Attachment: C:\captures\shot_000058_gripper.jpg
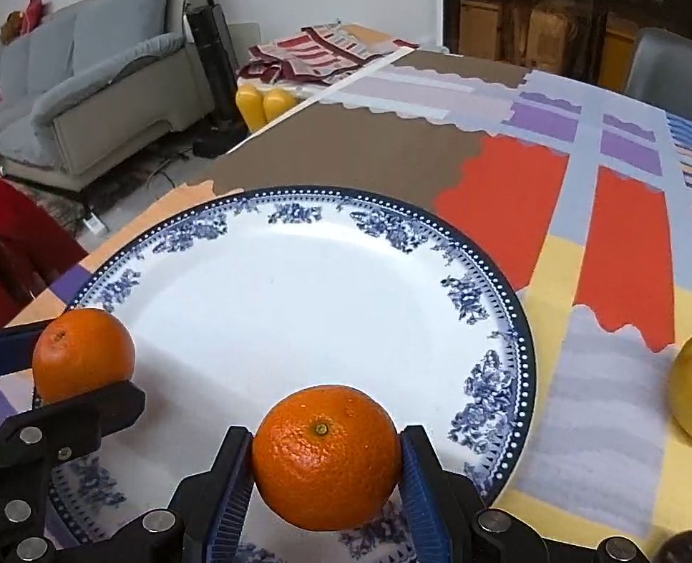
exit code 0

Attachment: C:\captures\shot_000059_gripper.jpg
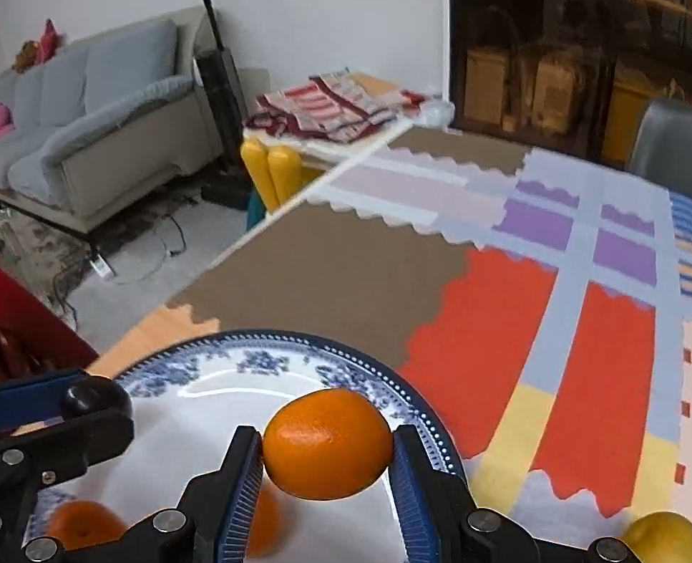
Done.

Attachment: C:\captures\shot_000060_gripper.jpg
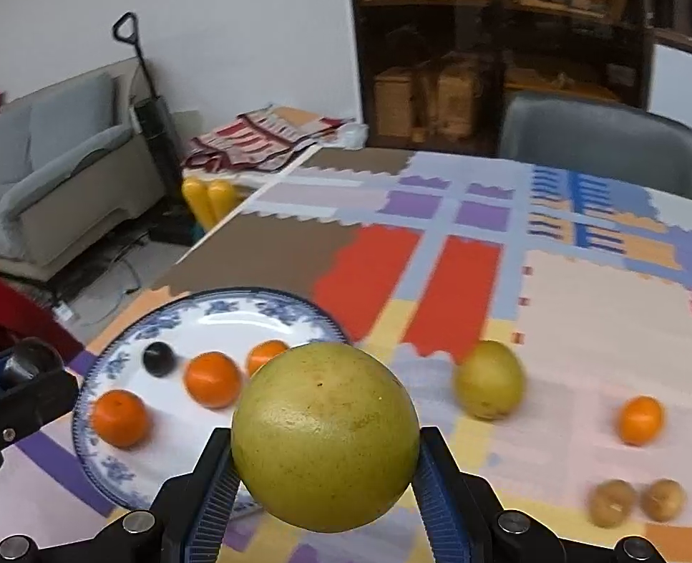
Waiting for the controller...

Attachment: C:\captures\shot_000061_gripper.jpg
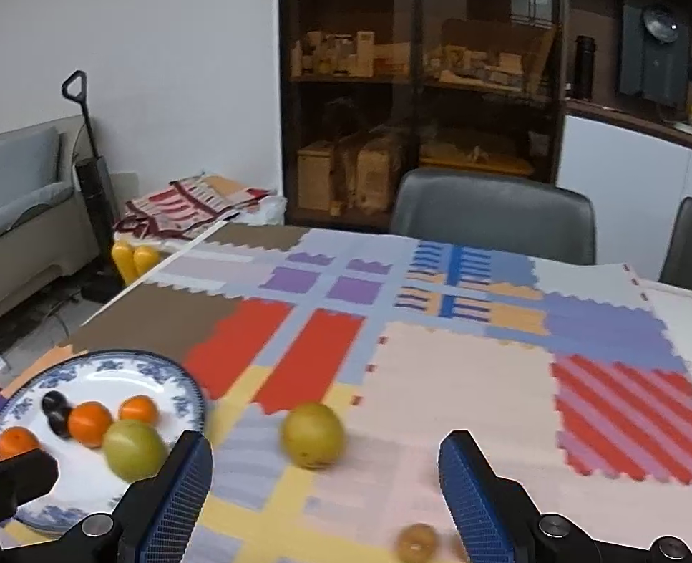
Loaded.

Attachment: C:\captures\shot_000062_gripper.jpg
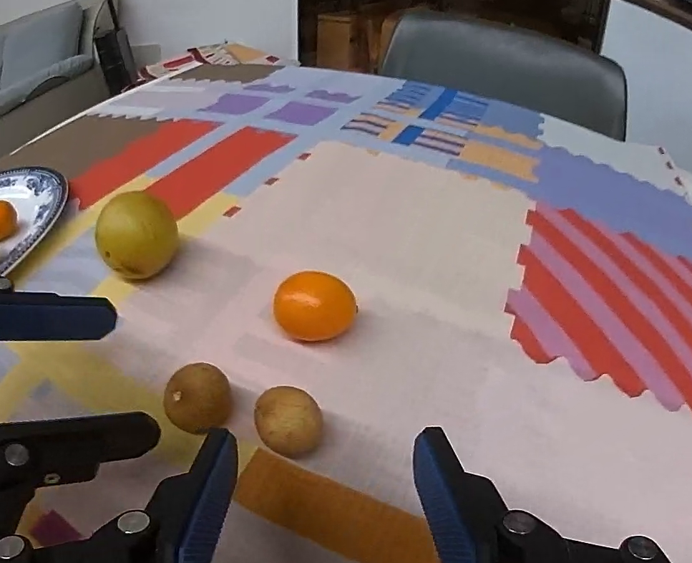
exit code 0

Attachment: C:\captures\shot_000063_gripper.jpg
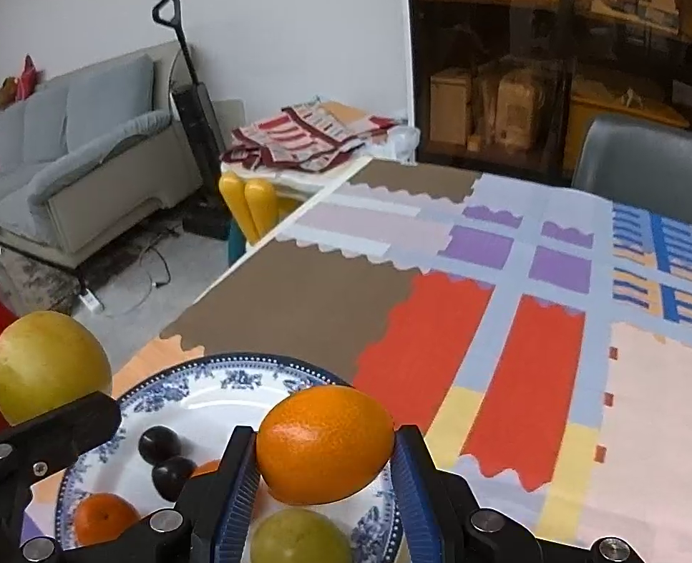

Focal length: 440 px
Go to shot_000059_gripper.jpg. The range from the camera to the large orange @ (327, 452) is 10.4 cm.
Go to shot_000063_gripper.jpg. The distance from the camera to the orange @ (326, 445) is 9.9 cm.
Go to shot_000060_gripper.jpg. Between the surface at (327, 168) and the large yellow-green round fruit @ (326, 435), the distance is 58.5 cm.
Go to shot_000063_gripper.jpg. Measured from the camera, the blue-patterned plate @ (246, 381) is 29.3 cm away.
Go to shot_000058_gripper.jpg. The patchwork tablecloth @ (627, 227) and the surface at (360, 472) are 24.6 cm apart.
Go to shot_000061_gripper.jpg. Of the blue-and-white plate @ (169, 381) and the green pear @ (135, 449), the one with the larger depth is the blue-and-white plate.
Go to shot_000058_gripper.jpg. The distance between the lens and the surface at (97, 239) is 149.7 cm.
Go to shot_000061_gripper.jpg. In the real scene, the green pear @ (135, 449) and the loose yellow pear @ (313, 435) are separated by 12.8 cm, point to point.
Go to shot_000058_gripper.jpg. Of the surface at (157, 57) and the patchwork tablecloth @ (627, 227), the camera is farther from the surface at (157, 57).
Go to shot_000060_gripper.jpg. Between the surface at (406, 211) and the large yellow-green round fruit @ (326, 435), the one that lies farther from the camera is the surface at (406, 211).
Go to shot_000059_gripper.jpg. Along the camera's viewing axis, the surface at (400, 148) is 50.0 cm out.
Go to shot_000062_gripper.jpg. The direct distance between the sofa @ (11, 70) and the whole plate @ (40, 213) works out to 247.9 cm.
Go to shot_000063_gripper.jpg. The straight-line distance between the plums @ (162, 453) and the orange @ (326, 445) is 18.7 cm.
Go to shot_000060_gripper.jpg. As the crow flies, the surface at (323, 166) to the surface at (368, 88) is 76.9 cm.
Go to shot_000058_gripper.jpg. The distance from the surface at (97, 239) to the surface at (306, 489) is 170.1 cm.
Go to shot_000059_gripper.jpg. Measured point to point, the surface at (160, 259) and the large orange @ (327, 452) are 169.3 cm apart.
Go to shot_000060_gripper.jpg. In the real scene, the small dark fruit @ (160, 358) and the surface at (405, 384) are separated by 18.4 cm, point to point.
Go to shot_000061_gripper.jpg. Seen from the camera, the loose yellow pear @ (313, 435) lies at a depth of 29.2 cm.
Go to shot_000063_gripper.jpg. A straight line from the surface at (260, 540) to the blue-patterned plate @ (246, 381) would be 13.5 cm long.
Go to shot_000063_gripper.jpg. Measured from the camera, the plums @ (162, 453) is 23.7 cm away.
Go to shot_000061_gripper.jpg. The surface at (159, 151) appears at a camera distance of 180.8 cm.
